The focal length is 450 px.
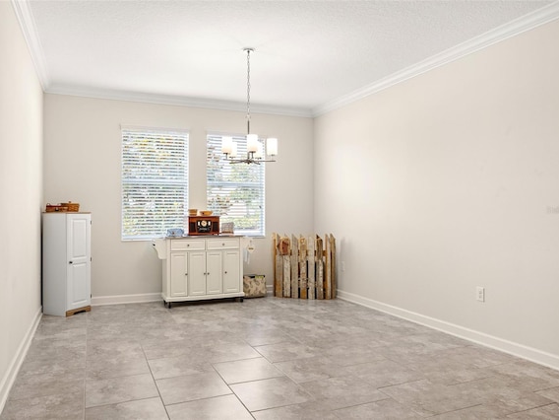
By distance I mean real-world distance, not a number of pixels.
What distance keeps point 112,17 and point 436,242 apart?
356 cm

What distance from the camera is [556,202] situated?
341cm

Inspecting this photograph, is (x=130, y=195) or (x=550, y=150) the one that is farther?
(x=130, y=195)

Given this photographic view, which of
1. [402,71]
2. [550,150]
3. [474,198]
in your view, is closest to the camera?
[550,150]

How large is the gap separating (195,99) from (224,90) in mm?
606

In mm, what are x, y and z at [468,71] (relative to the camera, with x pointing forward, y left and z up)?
(4154, -1734, 1268)

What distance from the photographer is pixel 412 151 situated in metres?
4.84

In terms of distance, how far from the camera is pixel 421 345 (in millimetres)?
3908

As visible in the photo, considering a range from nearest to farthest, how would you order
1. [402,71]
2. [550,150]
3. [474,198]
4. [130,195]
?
[550,150]
[474,198]
[402,71]
[130,195]

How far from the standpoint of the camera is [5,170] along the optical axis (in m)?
2.85

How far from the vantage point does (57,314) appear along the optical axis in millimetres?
4822

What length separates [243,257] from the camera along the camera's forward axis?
6.07 m

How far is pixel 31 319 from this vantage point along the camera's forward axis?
4.02 metres

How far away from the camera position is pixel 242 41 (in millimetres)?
4027

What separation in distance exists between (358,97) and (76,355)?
431 cm

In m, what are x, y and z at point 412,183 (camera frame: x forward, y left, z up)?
(4.83, -1.42, 0.28)

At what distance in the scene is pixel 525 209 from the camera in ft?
11.9

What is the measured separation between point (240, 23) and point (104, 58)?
1.63 meters

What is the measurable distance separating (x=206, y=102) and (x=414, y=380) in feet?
14.6

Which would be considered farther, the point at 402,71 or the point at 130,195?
the point at 130,195

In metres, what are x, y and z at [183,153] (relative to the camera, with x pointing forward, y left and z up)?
(6.05, 1.31, 0.77)

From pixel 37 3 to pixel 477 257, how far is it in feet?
13.6

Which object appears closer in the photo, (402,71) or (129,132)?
(402,71)
